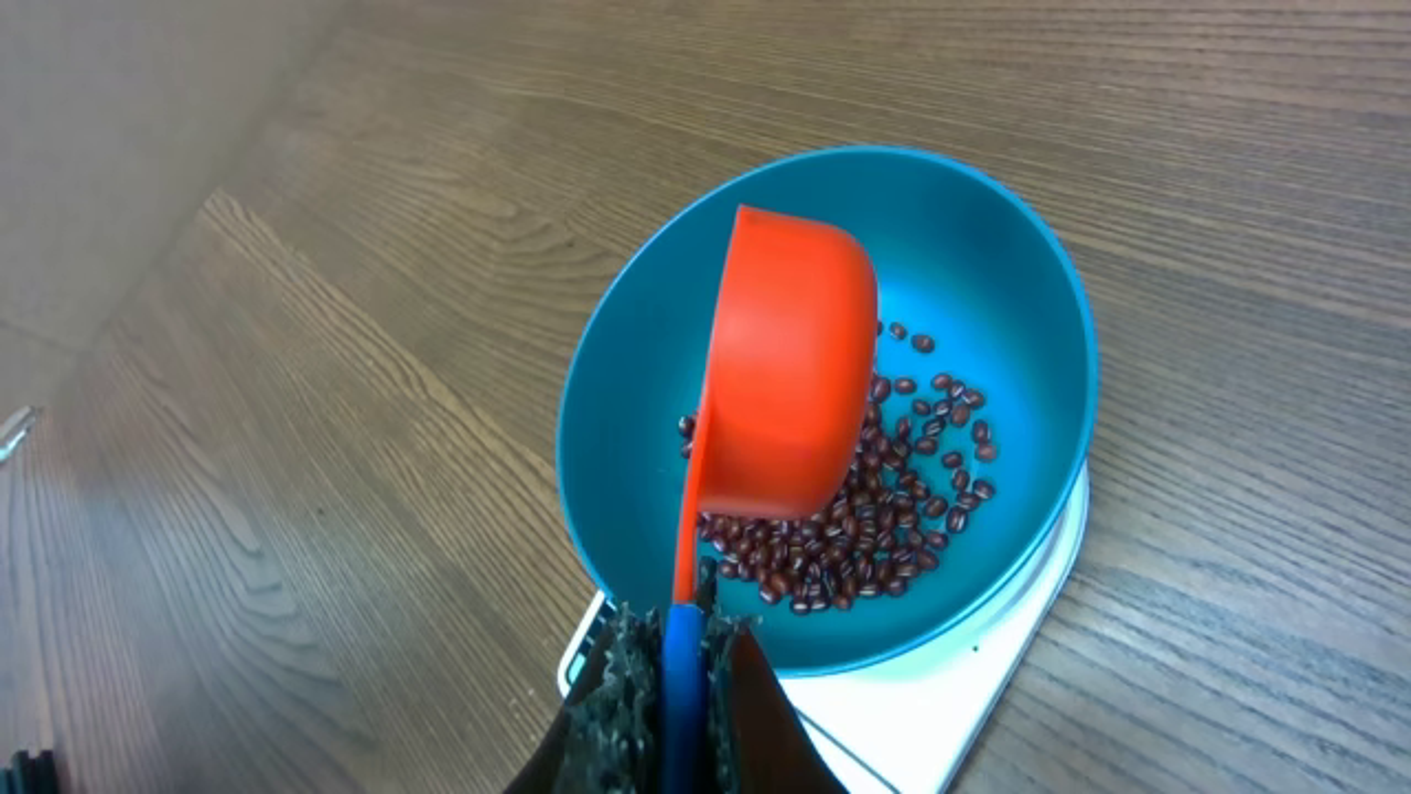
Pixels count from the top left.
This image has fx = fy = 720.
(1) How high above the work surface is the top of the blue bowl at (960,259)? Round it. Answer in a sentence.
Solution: Its top is 10 cm up.
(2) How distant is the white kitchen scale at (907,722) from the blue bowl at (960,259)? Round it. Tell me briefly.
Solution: 16 cm or so.
